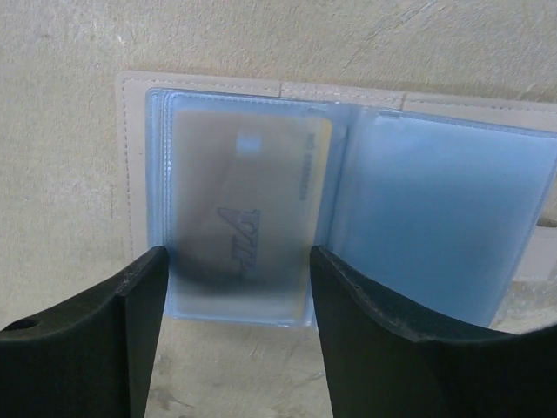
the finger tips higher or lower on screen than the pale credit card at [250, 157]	lower
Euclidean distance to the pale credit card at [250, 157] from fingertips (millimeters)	38
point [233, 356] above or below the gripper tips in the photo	below
